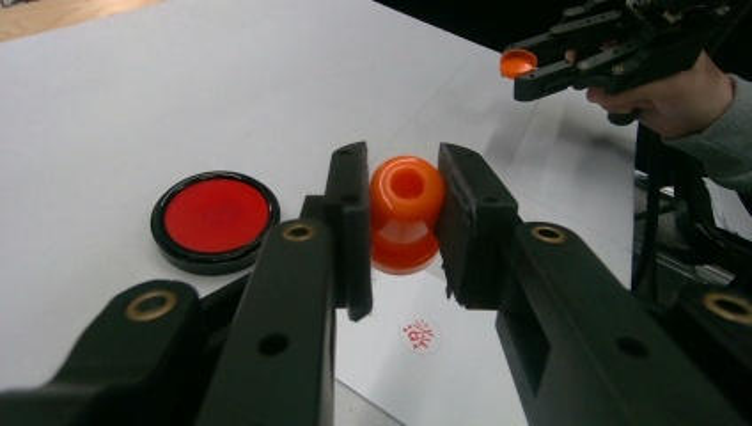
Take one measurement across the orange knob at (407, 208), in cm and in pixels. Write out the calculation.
Actual size: about 3.1 cm
Edge pixels: (407, 157), (407, 272)
Apparent size = 272 - 157 = 115 px
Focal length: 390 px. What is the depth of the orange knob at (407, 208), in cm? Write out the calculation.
Distance from the camera = focal length * actual size / apparent size = 390 * 3.1 / 115 = 10.5 cm
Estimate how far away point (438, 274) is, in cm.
23.2
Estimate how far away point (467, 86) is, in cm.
40.4
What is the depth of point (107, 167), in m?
0.236
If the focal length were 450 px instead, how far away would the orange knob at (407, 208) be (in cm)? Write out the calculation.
Distance from the camera = focal length * actual size / apparent size = 450 * 3.1 / 115 = 12.1 cm
